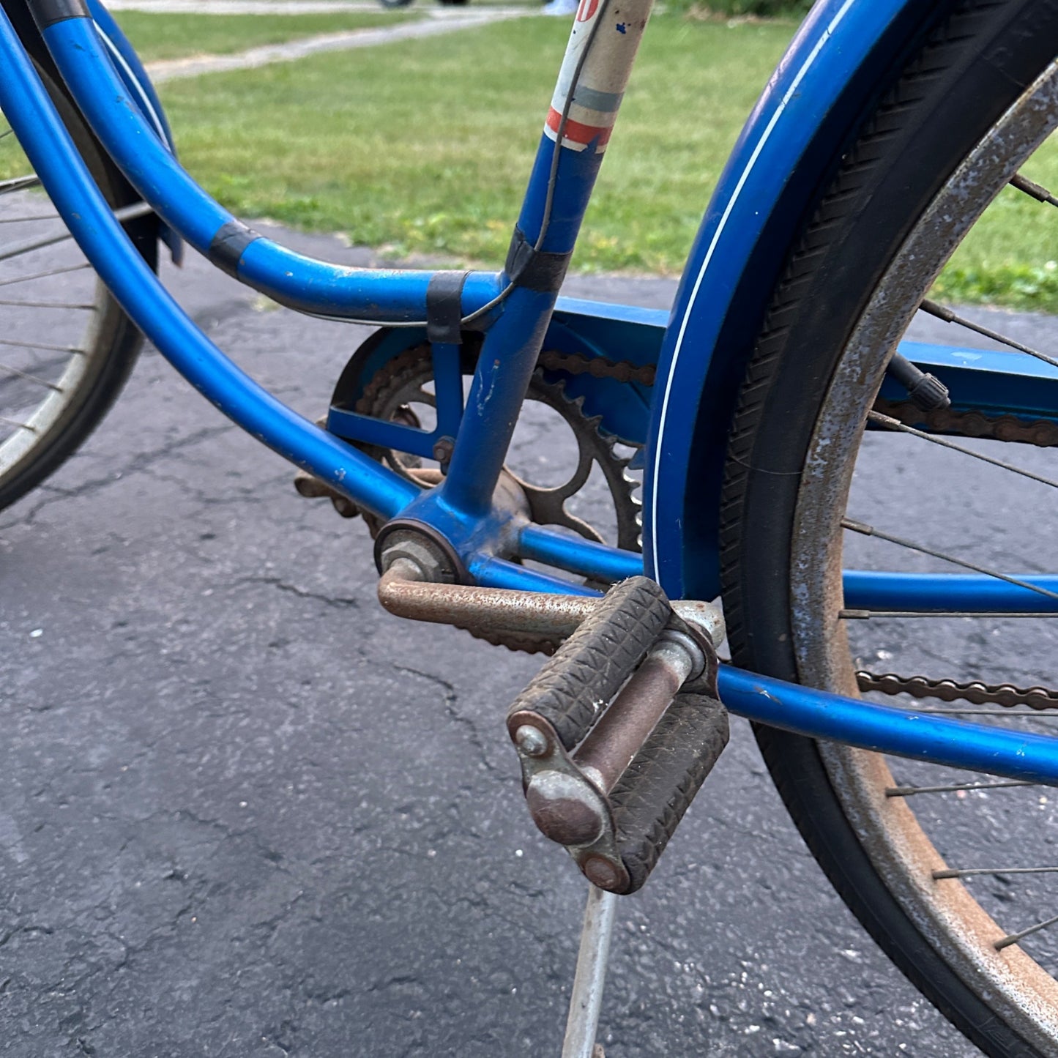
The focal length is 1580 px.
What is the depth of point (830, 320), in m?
0.672
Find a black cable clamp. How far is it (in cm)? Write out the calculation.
Pixel: (444, 308)
Endpoints: (442, 344), (447, 272)
Span in the image = sqrt((447 - 442)^2 + (344 - 272)^2) = 72 px
Real span ≈ 3.7 cm
Depth = focal length * real span / span in the image = 1580 * 3.7 / 72 = 81.2 cm
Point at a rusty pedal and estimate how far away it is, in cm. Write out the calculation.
Pixel: (621, 732)
Endpoints: (592, 881), (649, 580)
Span in the image = sqrt((649 - 592)^2 + (881 - 580)^2) = 306 px
Real span ≈ 13.2 cm
Depth = focal length * real span / span in the image = 1580 * 13.2 / 306 = 68.2 cm
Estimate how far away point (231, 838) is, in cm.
95.9
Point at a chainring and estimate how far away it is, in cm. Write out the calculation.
Pixel: (542, 501)
Endpoints: (348, 370), (640, 535)
Span in the image = sqrt((640 - 348)^2 + (535 - 370)^2) = 335 px
Real span ≈ 18.8 cm
Depth = focal length * real span / span in the image = 1580 * 18.8 / 335 = 88.7 cm
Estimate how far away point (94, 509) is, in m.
1.295
